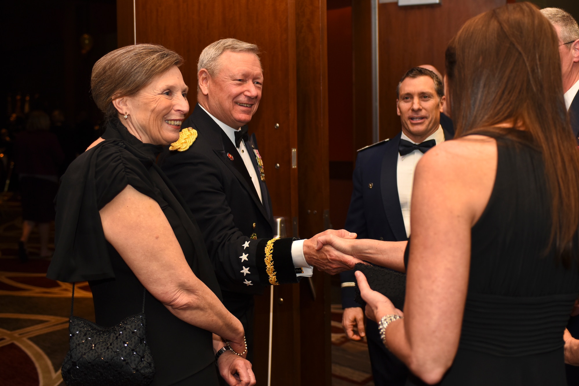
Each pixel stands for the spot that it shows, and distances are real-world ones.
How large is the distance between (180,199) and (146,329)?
0.43m

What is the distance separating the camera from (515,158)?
106cm

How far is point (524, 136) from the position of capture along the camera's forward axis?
3.54 ft

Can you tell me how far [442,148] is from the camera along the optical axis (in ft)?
3.45

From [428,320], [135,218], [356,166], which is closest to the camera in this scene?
[428,320]

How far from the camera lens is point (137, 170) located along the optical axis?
142cm

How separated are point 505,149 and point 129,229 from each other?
3.08ft

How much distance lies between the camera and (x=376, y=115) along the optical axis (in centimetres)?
409

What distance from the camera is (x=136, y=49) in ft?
5.30

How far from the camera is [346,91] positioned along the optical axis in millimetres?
6109

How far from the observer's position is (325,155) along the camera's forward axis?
291cm

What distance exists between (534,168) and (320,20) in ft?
6.49

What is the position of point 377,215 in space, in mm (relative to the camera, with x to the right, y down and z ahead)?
(435, 112, 2525)

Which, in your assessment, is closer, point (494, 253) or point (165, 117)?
point (494, 253)

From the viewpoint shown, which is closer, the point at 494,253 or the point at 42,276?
the point at 494,253

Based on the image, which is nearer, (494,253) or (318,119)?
(494,253)

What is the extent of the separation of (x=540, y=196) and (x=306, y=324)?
226cm

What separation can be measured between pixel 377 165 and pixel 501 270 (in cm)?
158

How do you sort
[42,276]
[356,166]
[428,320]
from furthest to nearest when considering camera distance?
1. [42,276]
2. [356,166]
3. [428,320]

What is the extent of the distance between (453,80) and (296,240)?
1.06 m

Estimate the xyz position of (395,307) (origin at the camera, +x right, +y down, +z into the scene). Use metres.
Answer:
(0.26, 0.28, 1.26)

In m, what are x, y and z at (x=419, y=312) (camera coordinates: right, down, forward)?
(0.26, 0.24, 1.02)

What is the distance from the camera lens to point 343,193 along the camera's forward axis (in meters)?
6.20
